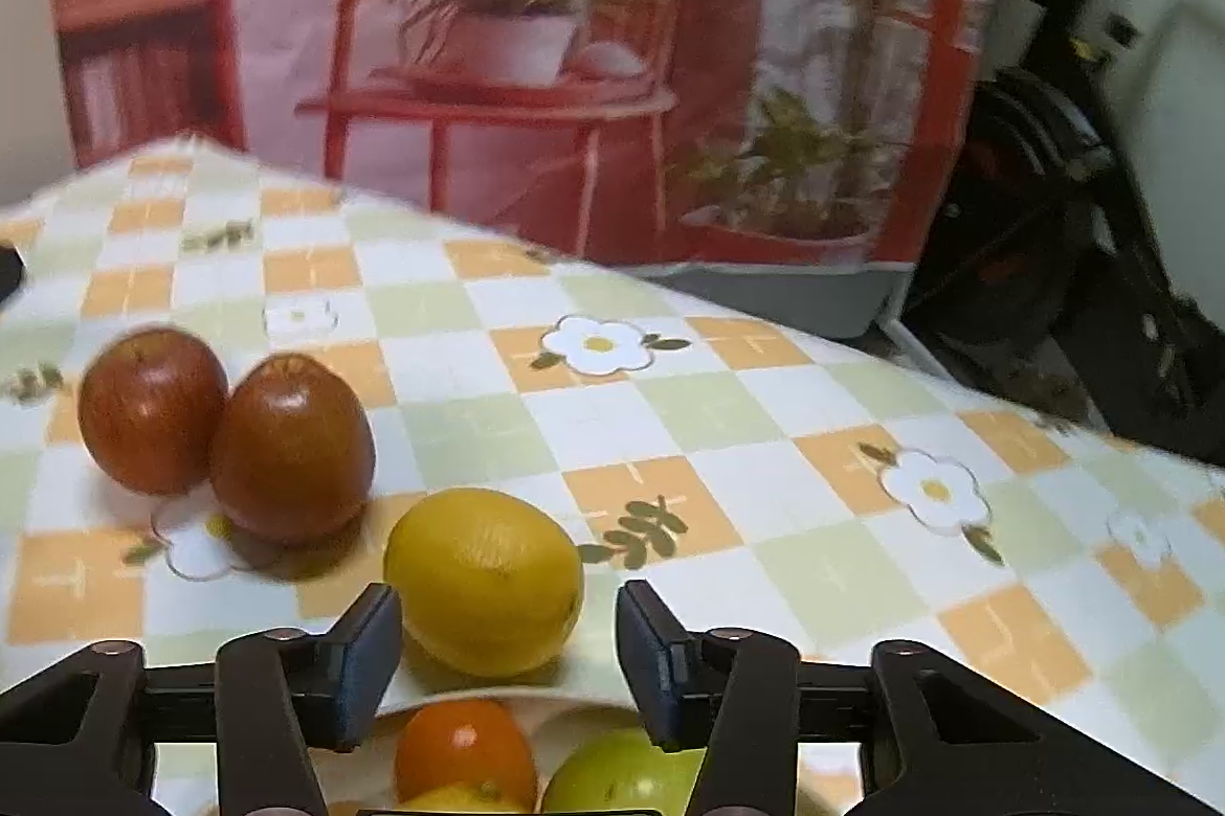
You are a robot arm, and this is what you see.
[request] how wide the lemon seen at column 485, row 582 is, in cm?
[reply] Looks like 6.0 cm.
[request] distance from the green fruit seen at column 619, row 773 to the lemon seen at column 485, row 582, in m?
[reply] Straight line: 0.065 m.
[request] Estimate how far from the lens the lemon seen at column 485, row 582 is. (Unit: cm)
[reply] The camera is 20.7 cm from the lemon seen at column 485, row 582.
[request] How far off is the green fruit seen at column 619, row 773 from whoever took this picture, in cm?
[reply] 16.5 cm from the camera.
